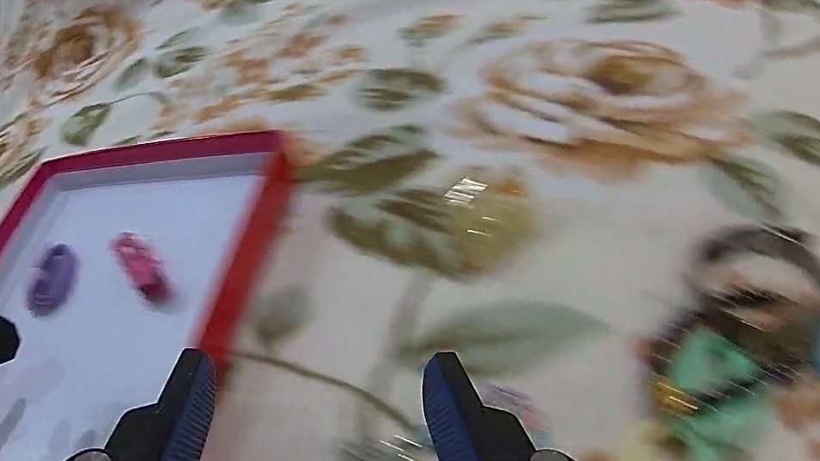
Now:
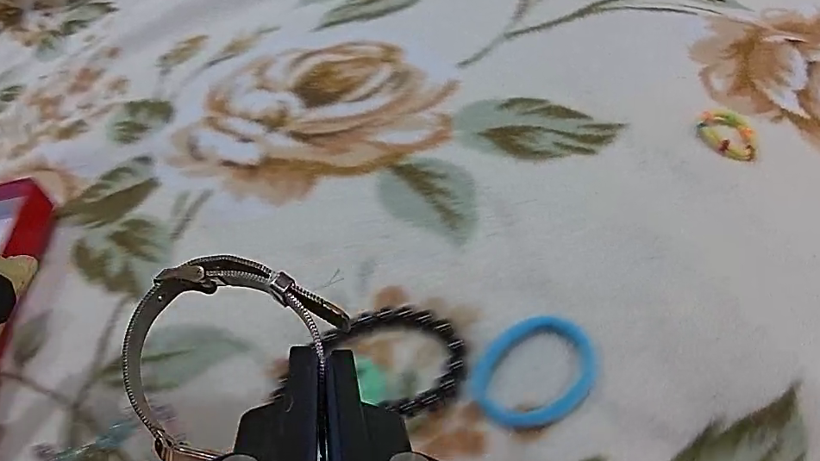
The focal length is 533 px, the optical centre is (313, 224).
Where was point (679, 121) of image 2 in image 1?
out of view
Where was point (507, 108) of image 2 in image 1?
[784, 118]
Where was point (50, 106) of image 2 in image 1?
[254, 69]
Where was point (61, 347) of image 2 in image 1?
[332, 324]
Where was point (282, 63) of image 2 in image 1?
[565, 50]
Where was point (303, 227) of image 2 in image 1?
[639, 208]
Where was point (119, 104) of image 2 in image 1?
[361, 71]
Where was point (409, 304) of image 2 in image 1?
[756, 286]
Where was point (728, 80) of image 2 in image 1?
out of view
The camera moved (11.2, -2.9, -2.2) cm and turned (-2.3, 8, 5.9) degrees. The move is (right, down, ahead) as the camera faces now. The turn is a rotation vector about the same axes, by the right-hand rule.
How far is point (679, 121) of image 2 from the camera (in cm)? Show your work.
In image 1: out of view, so can't triangulate
Depth by eye ≈ 18.8 cm
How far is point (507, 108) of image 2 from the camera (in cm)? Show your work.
In image 1: (784, 118)
Lens distortion: too large to triangulate
Depth by eye ≈ 22.8 cm
